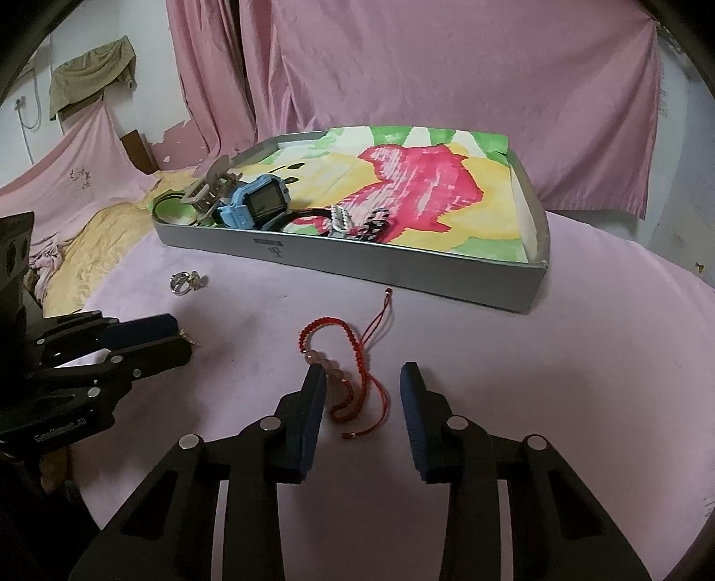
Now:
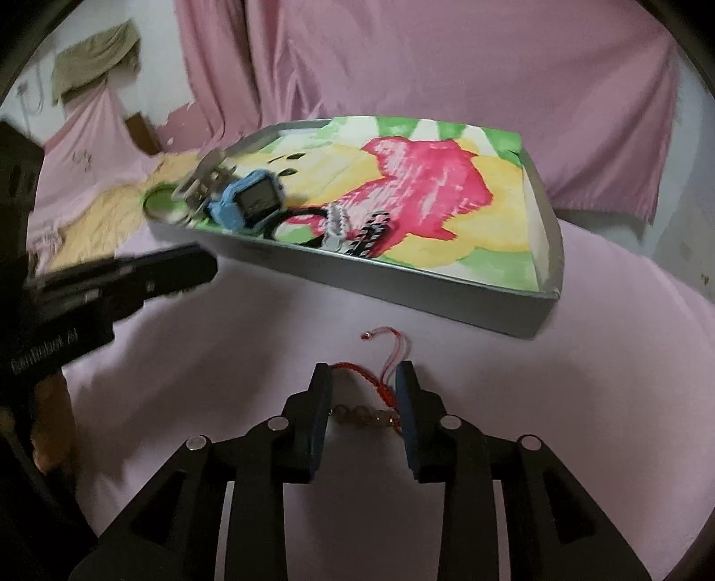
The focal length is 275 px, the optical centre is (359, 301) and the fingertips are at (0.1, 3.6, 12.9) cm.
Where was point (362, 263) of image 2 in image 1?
[365, 246]
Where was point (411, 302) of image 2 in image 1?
[410, 283]
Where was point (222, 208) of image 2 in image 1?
[232, 209]
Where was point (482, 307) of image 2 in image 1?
[476, 281]
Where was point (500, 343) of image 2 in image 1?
[495, 318]
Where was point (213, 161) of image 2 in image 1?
[221, 167]
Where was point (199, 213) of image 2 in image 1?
[207, 218]
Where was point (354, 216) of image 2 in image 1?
[355, 215]
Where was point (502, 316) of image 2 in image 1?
[495, 290]
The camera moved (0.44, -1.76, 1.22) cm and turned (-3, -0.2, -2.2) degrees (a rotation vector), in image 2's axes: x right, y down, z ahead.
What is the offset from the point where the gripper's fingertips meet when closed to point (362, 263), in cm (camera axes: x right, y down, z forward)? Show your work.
Same point in image 1: (365, 246)
Lens distortion: small
With the camera's turn undone = (365, 246) rotated by (3, 0.2, 2.2) degrees = (368, 231)
Shift in y = 231 - 263 = -32 px
Pixels from centre = 231 - 301 = -70 px
Depth = (focal length * move down - pixels from centre * move ahead) / shift = (275 * (-1.76) - (-70) * 1.22) / (-32) = (-484 - (-85.4)) / (-32) = -398.6 / (-32) = 12.5 cm
Right of the camera = (x - centre x) * depth / focal length = (362 - 359) * 12.5 / 275 = 0.1 cm
Down from the camera = (y - centre y) * depth / focal length = (263 - 301) * 12.5 / 275 = -1.7 cm
Offset = (right, down, depth) - fingertips = (0.1, -1.7, 12.5) - (0.1, 3.6, 12.9) = (0.0, -5.3, -0.4) cm
Is that point where the fingertips would close? no
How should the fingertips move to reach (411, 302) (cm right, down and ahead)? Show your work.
Same point in image 1: (410, 283)
Lens distortion: small
With the camera's turn undone = (410, 283) rotated by (3, 0.2, 2.2) degrees = (412, 270)
Shift in y = 270 - 302 = -32 px
Pixels from centre = 270 - 301 = -31 px
Depth = (focal length * move down - pixels from centre * move ahead) / shift = (275 * (-1.76) - (-31) * 1.22) / (-32) = (-484 - (-37.82)) / (-32) = -446.18 / (-32) = 13.9 cm
Right of the camera = (x - centre x) * depth / focal length = (411 - 359) * 13.9 / 275 = 2.6 cm
Down from the camera = (y - centre y) * depth / focal length = (302 - 301) * 13.9 / 275 = 0.1 cm
Offset = (right, down, depth) - fingertips = (2.6, 0.1, 13.9) - (0.1, 3.6, 12.9) = (2.5, -3.5, 1.0) cm
Is that point where the fingertips would close? no
